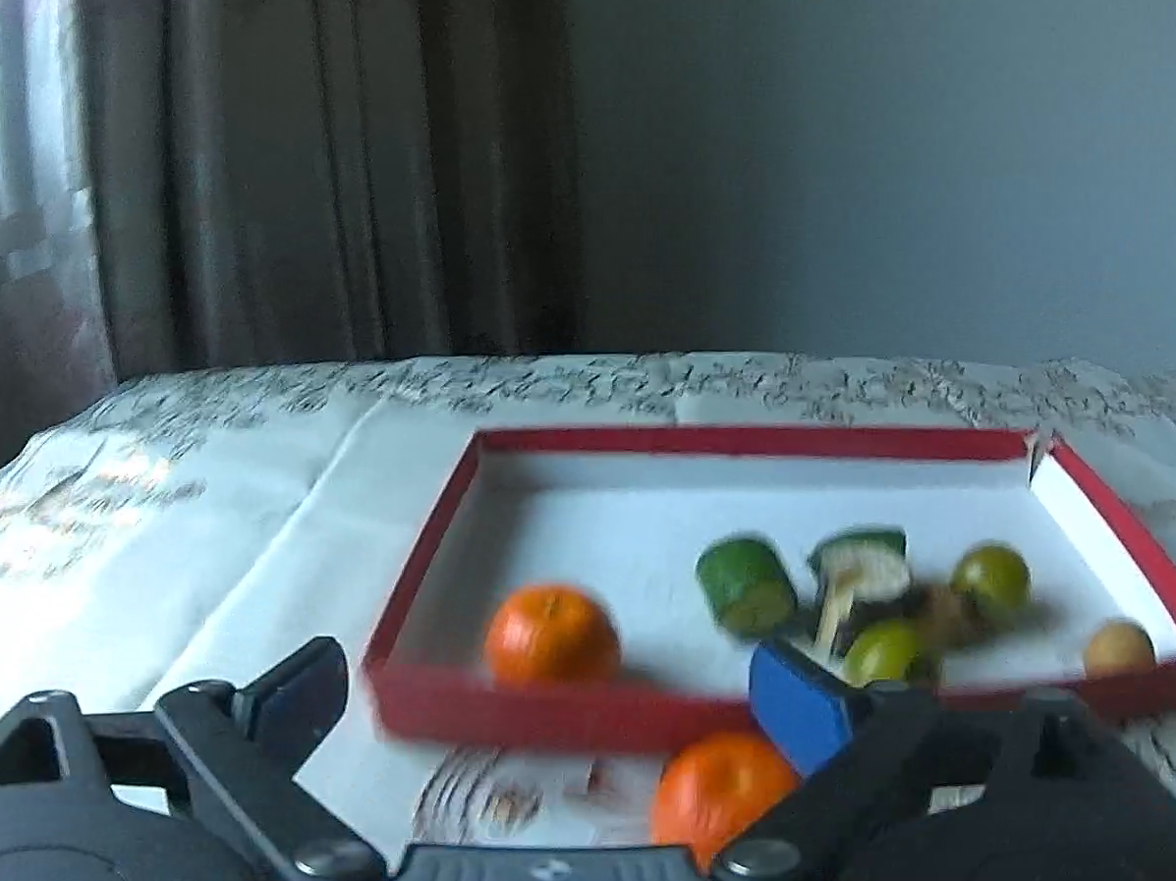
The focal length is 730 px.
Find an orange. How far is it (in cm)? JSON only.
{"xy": [550, 629], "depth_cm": 23.0}
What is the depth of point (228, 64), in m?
0.604
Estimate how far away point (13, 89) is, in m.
0.509
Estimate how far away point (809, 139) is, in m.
1.005
